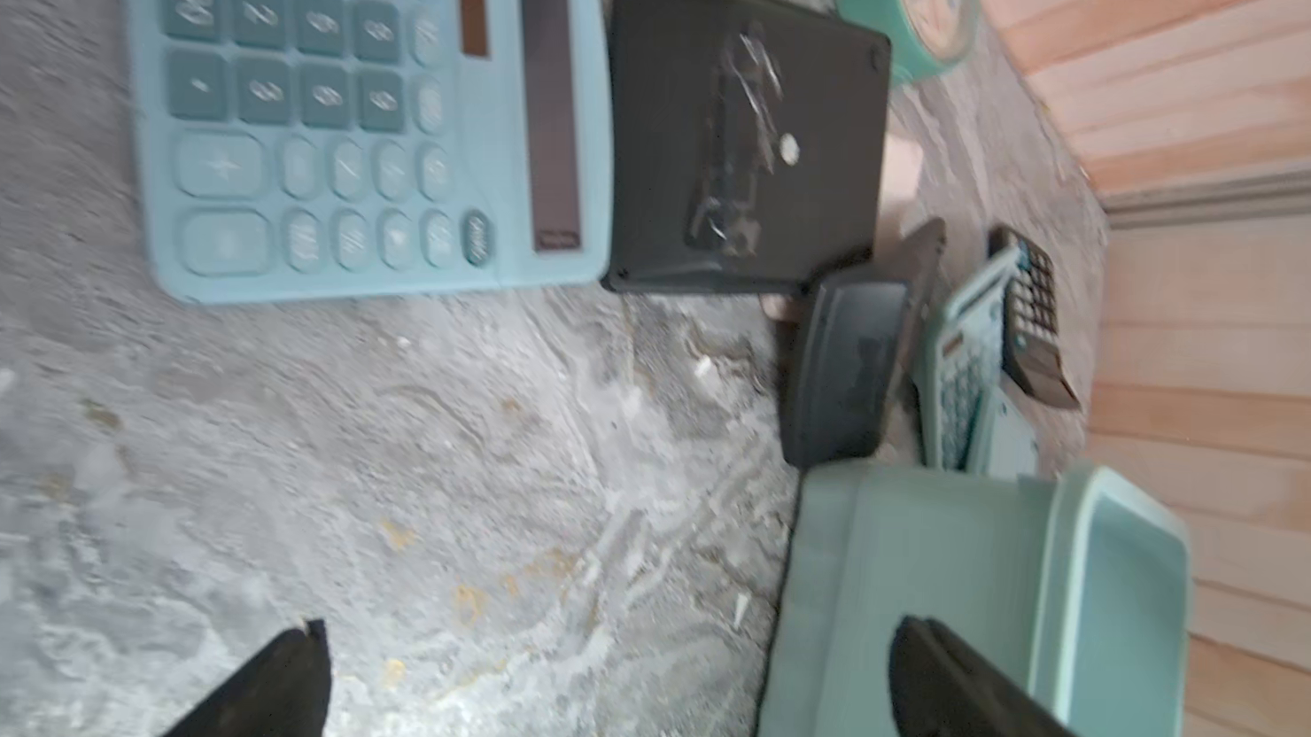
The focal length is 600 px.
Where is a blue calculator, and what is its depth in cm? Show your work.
Location: (373, 101)
Edges: (133, 88), (606, 62)
Span in pixels = √((606 - 133)² + (88 - 62)²) = 474 px
True span ≈ 14.4 cm
Depth = focal length × true span / span in pixels = 600 × 14.4 / 474 = 18.2 cm
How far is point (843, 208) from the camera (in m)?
0.306
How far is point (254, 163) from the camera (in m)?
0.178
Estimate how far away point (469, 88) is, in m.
0.209
